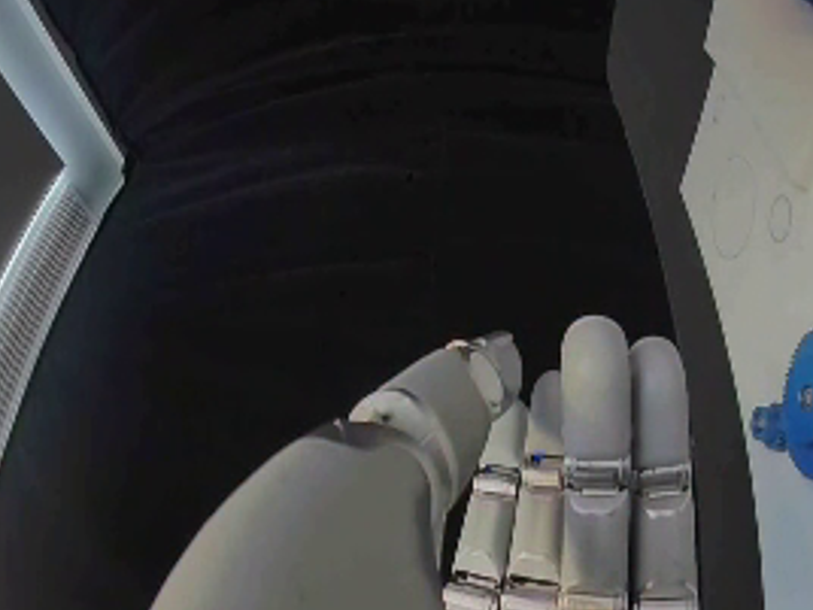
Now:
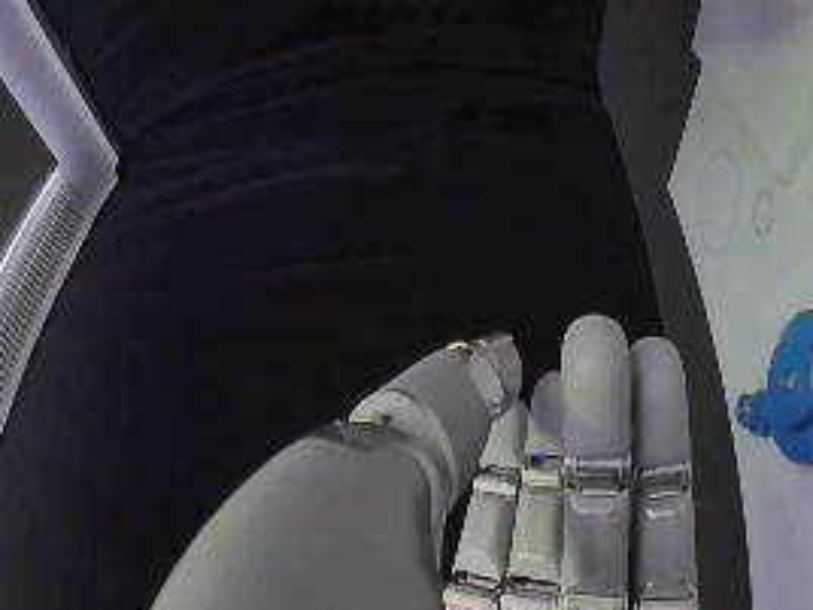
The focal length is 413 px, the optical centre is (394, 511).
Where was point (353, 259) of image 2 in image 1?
[360, 261]
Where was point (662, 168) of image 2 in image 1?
[674, 170]
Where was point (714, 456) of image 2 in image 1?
[727, 469]
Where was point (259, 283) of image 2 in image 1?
[265, 285]
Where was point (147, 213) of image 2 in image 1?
[153, 215]
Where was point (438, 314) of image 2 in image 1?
[446, 317]
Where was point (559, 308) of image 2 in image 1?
[564, 309]
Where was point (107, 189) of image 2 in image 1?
[114, 191]
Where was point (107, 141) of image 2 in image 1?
[113, 142]
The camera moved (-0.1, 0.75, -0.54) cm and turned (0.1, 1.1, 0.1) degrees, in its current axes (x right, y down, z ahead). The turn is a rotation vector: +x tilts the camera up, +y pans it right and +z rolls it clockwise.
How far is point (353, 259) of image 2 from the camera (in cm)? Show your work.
In image 1: (360, 261)
Lens distortion: too large to triangulate
Depth ≈ 87.2 cm
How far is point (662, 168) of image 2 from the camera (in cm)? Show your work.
In image 1: (674, 170)
Lens distortion: too large to triangulate
Depth ≈ 29.9 cm
